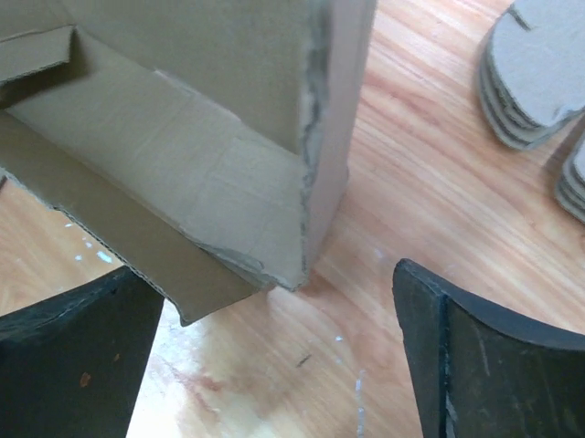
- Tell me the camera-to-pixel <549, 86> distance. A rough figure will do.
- Looks like 166 millimeters.
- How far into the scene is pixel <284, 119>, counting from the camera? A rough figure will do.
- The camera is 158 millimeters from pixel <284, 119>.
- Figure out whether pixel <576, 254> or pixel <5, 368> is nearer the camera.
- Pixel <5, 368> is nearer the lens.
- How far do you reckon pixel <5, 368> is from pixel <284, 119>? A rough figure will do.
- 122 millimeters
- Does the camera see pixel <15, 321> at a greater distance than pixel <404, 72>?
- no
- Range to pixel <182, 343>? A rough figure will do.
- 173 millimeters or so.
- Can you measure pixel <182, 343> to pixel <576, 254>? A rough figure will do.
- Roughly 174 millimeters.
